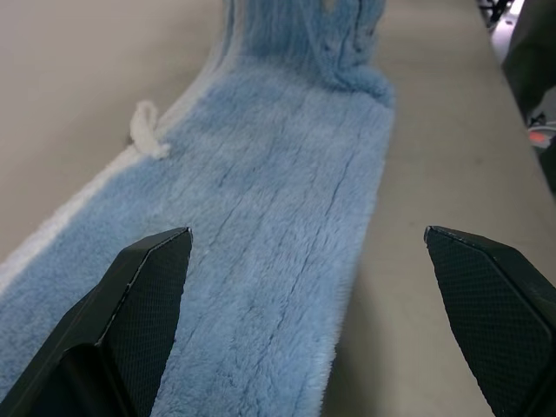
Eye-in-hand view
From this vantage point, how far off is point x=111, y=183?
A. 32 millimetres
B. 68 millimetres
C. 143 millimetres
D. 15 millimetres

C.

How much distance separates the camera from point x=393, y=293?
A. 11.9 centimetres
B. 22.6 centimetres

A.

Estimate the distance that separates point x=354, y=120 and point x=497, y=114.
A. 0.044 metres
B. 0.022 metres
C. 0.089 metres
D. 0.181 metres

C.

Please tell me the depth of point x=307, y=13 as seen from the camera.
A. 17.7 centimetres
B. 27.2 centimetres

A.

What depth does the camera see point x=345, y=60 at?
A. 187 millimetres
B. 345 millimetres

A.

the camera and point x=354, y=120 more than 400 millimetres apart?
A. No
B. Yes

A.

